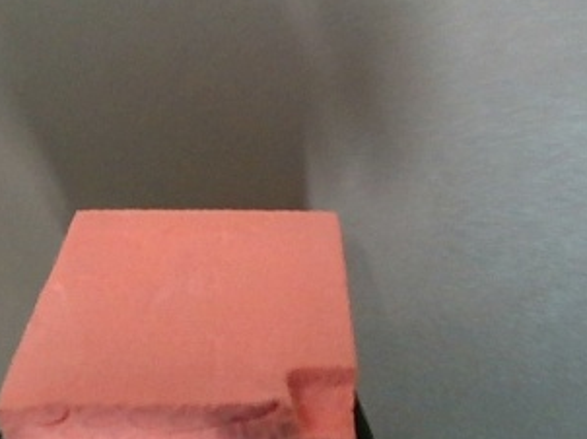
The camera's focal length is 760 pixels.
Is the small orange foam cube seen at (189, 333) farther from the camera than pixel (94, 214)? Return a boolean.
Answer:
False
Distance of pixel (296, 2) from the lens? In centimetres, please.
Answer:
18.4 centimetres
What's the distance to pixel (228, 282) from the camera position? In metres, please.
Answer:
0.144 metres
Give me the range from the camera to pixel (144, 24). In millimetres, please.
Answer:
190 millimetres
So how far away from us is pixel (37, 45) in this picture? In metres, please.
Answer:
0.195 metres
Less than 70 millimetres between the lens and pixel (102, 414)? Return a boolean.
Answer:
False
